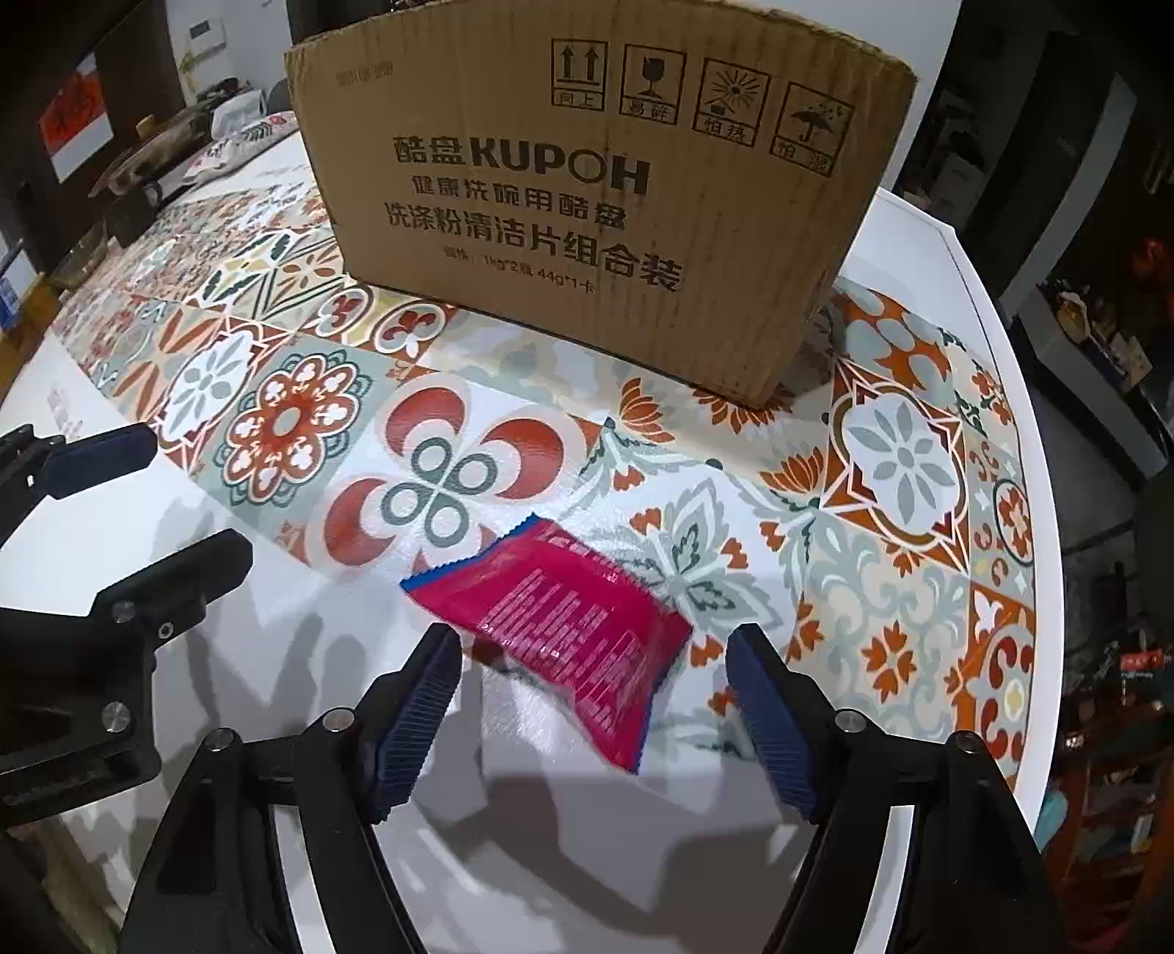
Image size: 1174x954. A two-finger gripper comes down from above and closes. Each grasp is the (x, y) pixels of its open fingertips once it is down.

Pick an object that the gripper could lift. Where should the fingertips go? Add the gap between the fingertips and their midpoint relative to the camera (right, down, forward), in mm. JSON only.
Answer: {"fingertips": [[503, 700], [628, 545]], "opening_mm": 63, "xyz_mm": [-8, 35, 135]}

